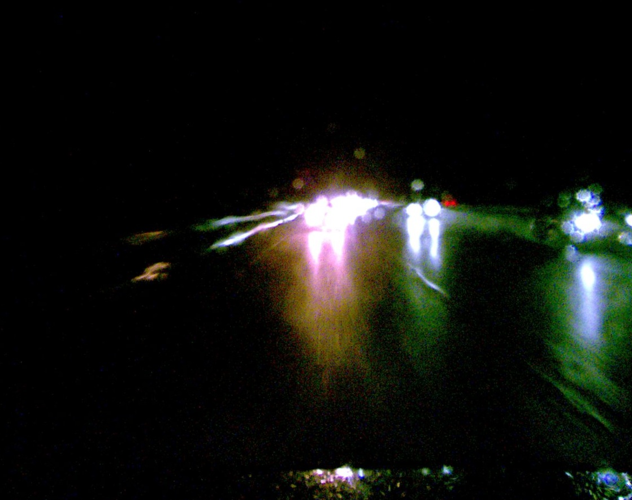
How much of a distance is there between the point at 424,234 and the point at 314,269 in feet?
37.5

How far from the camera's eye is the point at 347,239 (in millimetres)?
21709

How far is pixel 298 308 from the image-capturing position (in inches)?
326

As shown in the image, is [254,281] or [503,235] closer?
[254,281]

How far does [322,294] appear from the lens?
9.48 m

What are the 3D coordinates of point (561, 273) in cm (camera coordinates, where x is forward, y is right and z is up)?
(1093, 522, -50)

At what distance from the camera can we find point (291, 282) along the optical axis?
10.9 metres

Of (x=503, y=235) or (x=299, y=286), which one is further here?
(x=503, y=235)

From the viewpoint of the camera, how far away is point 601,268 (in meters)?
11.4

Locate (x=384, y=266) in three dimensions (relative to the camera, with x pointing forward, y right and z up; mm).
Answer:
(12788, 1700, -420)

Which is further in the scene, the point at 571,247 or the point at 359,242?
the point at 359,242

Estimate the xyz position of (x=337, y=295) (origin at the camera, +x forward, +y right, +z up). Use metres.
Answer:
(9.23, 0.37, -0.80)

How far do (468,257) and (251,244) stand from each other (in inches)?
365

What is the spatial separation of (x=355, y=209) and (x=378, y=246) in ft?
176

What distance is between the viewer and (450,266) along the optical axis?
494 inches

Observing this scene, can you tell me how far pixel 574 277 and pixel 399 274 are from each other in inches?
139

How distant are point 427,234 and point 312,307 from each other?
51.1 feet

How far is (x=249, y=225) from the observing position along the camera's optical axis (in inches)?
1330

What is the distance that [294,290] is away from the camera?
9953mm

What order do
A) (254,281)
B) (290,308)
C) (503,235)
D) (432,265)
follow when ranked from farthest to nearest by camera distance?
(503,235), (432,265), (254,281), (290,308)

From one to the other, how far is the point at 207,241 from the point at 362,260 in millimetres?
8732

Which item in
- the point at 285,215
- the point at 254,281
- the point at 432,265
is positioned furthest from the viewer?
the point at 285,215

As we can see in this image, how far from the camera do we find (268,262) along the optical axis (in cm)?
1443
